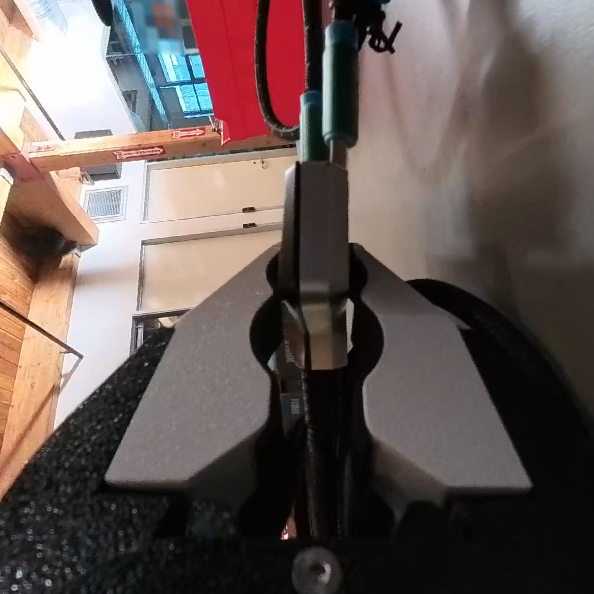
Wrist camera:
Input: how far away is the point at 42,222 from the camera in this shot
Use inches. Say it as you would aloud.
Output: one hundred seventy-three inches
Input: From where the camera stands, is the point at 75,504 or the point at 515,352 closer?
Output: the point at 75,504
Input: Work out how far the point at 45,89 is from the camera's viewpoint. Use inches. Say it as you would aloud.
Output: one hundred seventy-nine inches
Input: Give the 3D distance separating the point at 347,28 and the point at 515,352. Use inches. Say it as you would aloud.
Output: four inches
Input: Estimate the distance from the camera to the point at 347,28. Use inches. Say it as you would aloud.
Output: four inches
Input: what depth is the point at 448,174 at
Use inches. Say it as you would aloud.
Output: five inches
